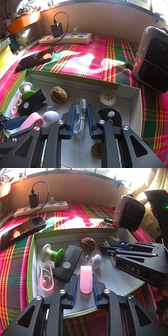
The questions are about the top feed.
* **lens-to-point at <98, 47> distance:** 26 cm
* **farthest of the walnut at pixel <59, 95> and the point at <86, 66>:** The point at <86, 66>
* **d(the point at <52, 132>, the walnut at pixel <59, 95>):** 7 cm
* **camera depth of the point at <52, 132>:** 6 cm
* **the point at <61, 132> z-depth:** 6 cm
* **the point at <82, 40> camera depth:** 27 cm
